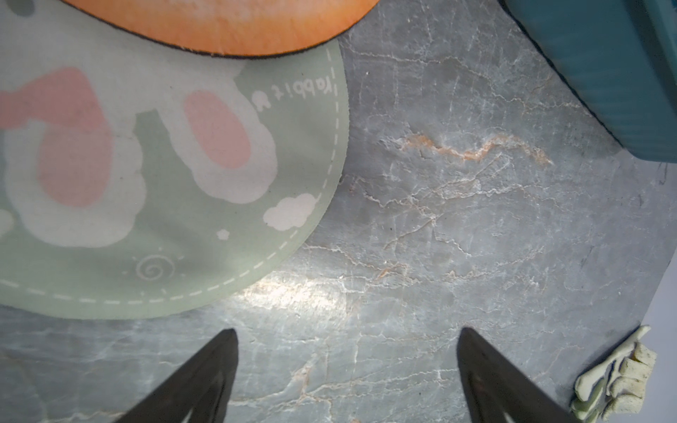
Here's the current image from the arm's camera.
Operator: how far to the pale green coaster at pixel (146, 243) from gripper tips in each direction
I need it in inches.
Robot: 3.5 in left, 1.0 in up, 1.1 in forward.
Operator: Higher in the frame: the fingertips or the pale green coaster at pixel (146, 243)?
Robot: The pale green coaster at pixel (146, 243).
